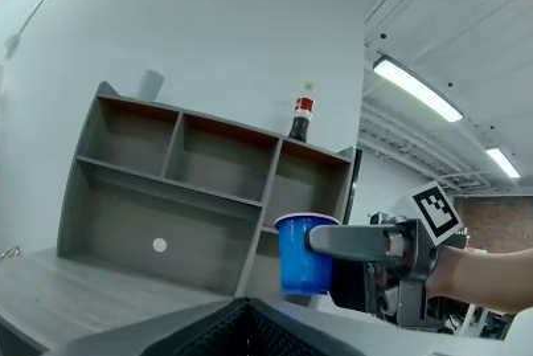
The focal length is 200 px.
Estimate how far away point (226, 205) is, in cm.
68.4
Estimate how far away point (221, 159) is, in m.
0.692
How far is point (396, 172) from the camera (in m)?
3.609
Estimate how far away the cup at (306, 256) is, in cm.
20.0
